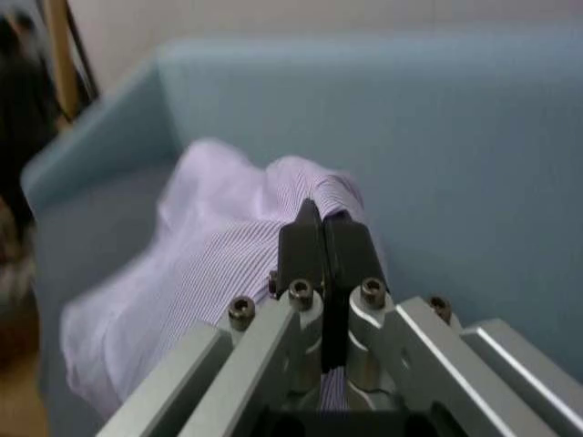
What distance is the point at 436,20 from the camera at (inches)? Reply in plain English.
Seen from the camera, the point at 436,20 lies at a depth of 20 inches.
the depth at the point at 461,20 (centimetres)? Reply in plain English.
From the lens, the point at 461,20 is about 48 centimetres away.
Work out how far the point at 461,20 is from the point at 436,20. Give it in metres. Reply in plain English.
The segment joining the point at 461,20 and the point at 436,20 has a length of 0.04 metres.
